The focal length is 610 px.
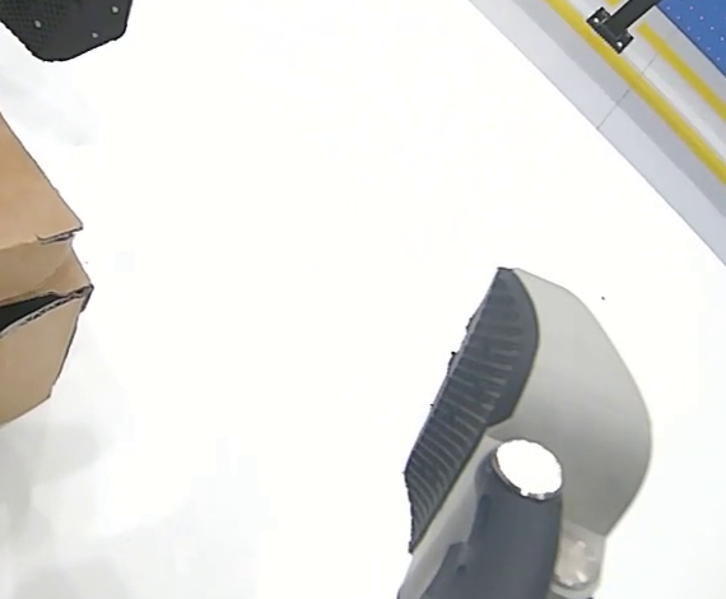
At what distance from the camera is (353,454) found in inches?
10.76

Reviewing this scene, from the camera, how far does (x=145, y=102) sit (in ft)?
0.913

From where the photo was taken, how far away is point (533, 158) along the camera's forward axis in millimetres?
425

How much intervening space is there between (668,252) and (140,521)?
384 millimetres

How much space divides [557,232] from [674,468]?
13.8 centimetres

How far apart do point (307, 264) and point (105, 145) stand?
109 mm

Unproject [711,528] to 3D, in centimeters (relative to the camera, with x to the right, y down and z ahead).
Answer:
(17.5, 12.1, 37.9)

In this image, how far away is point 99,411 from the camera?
0.218 metres

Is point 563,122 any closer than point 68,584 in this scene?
No

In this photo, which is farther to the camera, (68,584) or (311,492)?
(311,492)

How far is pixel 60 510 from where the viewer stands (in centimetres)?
19.9

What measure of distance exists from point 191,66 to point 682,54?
2.111m

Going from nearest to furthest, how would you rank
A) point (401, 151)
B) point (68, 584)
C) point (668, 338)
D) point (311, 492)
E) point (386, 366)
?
point (68, 584), point (311, 492), point (386, 366), point (401, 151), point (668, 338)

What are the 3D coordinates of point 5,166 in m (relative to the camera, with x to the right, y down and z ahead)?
(-0.085, -0.029, 0.132)

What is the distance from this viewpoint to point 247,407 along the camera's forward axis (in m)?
0.252

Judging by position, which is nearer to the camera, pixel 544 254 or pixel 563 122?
pixel 544 254

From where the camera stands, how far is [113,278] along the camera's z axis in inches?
9.40

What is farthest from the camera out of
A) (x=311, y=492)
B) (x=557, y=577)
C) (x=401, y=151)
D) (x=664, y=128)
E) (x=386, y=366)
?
(x=664, y=128)

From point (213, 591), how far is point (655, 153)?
6.434ft

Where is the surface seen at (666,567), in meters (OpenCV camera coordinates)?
(0.142, 0.132, 0.351)

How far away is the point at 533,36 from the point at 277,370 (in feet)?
5.984

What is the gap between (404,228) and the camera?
339 millimetres

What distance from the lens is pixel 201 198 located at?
27.7 cm
